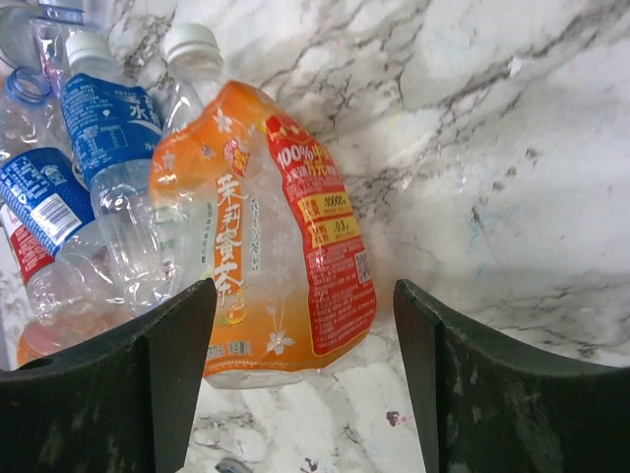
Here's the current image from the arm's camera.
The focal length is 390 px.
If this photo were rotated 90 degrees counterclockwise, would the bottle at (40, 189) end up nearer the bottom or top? bottom
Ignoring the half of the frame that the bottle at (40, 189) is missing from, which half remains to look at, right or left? left
